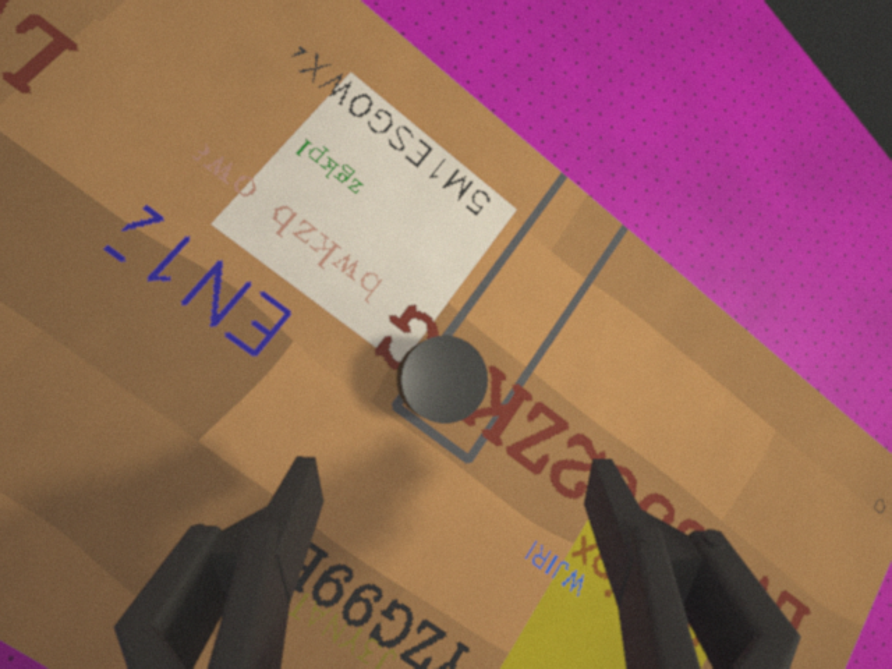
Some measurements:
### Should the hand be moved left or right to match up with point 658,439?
Right, I think.

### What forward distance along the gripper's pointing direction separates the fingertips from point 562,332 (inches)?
3 in more.

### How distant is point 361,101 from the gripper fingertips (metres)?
0.16 m from the fingertips.

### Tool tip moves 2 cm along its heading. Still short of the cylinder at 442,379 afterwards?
yes

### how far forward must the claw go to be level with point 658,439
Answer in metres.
Point 658,439: 0.06 m.

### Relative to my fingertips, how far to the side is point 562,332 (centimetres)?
Around 5 cm right.

